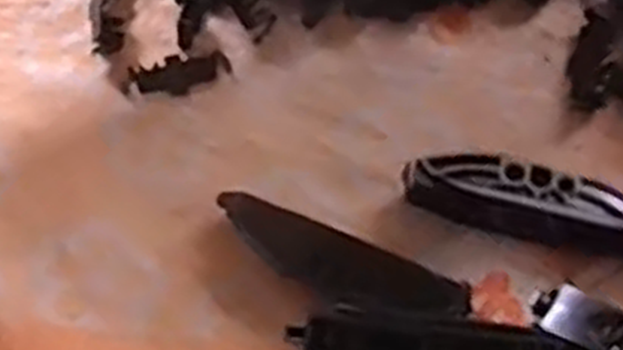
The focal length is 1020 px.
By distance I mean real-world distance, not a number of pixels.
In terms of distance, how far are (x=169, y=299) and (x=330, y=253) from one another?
5.3cm

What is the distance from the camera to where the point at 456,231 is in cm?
32.3

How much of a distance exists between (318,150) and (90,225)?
76 millimetres

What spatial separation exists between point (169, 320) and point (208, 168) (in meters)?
0.050

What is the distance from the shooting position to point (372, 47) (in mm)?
343

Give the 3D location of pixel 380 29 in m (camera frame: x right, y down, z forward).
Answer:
(0.023, -0.049, 0.344)

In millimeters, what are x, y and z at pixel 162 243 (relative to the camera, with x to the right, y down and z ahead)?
(-47, 21, 319)

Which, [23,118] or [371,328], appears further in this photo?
[23,118]

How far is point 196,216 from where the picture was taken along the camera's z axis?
0.322 meters

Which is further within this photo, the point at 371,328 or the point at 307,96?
the point at 307,96

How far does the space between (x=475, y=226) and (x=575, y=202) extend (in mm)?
33

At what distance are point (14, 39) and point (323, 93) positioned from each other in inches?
4.09

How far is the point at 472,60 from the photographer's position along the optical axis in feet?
1.116

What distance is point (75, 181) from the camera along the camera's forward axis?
324 millimetres

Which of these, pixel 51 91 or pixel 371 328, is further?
pixel 51 91

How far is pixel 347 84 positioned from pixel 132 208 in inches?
3.20

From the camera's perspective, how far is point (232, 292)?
12.41 inches

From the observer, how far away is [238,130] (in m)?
0.331

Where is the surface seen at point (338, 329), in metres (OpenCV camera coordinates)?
(0.008, 0.045, 0.295)

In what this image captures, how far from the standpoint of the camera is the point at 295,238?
30.8 centimetres

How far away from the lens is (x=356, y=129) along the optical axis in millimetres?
332
